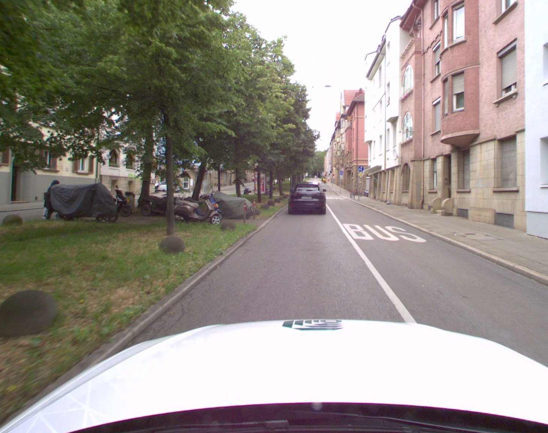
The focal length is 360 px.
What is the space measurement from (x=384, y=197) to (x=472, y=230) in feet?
63.9

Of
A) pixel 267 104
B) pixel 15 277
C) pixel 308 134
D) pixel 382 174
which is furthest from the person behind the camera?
pixel 382 174

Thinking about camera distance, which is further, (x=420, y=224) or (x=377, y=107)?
(x=377, y=107)

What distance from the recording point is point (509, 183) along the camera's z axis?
41.7 ft

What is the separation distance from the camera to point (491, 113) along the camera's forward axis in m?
13.5

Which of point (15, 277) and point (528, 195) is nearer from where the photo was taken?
point (15, 277)

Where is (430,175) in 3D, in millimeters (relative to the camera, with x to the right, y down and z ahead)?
(9609, -2459, 21121)

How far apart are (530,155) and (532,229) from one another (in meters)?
2.24

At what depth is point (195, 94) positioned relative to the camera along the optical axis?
9.00 meters

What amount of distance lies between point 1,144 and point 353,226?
10561mm

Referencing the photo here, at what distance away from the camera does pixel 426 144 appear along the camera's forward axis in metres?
21.8

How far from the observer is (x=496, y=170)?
13263 millimetres

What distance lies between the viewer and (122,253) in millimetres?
6962

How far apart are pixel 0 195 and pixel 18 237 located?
17307 millimetres

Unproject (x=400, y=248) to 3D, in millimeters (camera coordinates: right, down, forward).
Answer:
(3116, 766, 8681)

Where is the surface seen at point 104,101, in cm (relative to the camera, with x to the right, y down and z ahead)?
(-462, -317, 1028)

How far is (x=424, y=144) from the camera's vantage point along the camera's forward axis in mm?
22099

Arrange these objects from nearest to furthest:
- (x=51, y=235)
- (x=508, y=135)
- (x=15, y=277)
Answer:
(x=15, y=277)
(x=51, y=235)
(x=508, y=135)

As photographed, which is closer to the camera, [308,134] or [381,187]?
[308,134]

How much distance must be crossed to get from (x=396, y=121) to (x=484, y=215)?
46.9ft

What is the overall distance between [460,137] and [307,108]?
16.3 meters

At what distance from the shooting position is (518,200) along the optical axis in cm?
1177

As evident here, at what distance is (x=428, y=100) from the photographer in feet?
70.0
